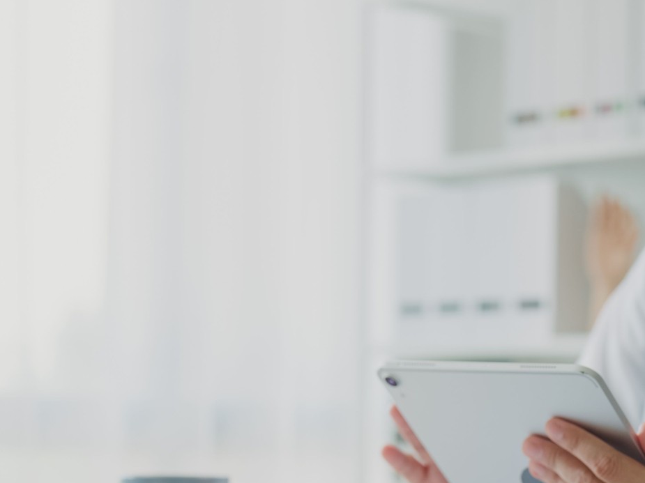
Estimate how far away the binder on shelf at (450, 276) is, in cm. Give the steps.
Endpoints: (446, 188), (446, 344)
Actual size ≈ 33.1 cm
Size in pixels = 344 − 188 = 156 px
Focal length ≈ 1210 px
Depth = focal length × actual size / size in pixels = 1210 × 33.1 / 156 = 256.7 cm
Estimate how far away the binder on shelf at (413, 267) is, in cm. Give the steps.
Endpoints: (412, 194), (418, 324)
Actual size ≈ 28.3 cm
Size in pixels = √((418 − 412)² + (324 − 194)²) = 130 px
Depth = focal length × actual size / size in pixels = 1210 × 28.3 / 130 = 263.4 cm
